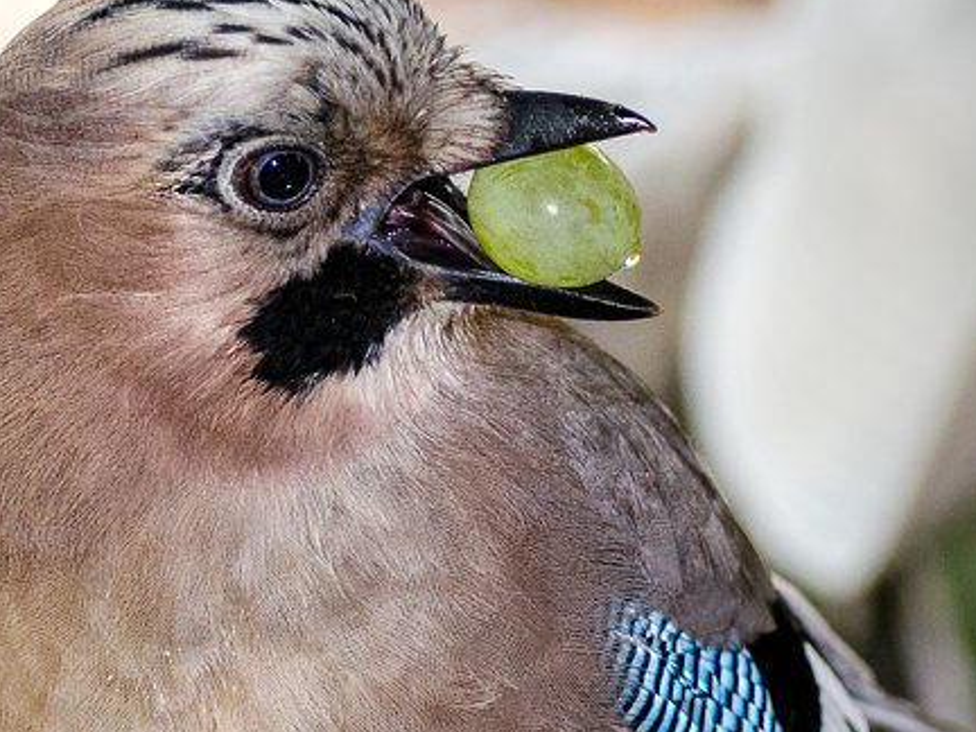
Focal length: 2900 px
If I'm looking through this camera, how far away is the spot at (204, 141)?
12 inches.

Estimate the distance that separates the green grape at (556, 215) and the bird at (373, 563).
2 inches.

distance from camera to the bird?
12 inches.

